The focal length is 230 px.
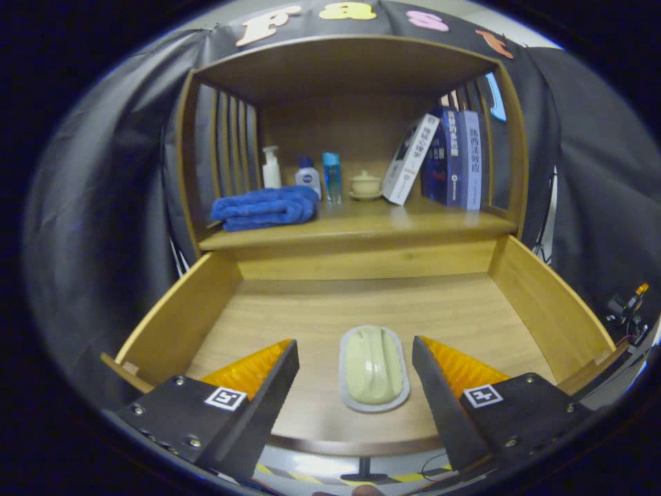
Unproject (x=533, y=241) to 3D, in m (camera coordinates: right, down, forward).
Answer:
(1.022, -0.054, 0.805)

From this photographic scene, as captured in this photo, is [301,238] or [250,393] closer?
[250,393]

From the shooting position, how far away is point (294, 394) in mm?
197

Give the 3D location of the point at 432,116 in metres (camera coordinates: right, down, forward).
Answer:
(0.208, -0.332, 0.373)

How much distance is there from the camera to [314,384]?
21.1 centimetres

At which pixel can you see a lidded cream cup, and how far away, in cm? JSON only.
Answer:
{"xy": [365, 184], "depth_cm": 51.0}

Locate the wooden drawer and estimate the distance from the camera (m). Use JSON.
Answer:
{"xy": [189, 317], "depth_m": 0.263}

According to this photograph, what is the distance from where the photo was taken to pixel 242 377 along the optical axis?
90 millimetres

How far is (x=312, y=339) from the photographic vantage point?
0.928 ft

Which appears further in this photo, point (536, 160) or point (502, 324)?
point (536, 160)

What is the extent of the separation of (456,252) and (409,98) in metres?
0.537

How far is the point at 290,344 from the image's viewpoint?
0.435 feet

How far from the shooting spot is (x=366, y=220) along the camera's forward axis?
37.0 centimetres

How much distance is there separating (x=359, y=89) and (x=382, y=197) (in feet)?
1.217

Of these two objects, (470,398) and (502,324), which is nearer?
(470,398)

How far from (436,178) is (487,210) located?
0.500ft

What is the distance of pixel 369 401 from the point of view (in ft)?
0.537

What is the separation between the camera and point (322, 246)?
1.242 feet

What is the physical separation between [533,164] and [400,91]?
25.52 inches

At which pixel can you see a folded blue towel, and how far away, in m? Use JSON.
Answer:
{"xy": [267, 209], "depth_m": 0.357}

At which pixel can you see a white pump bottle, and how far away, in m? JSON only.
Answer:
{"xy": [271, 169], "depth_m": 0.537}
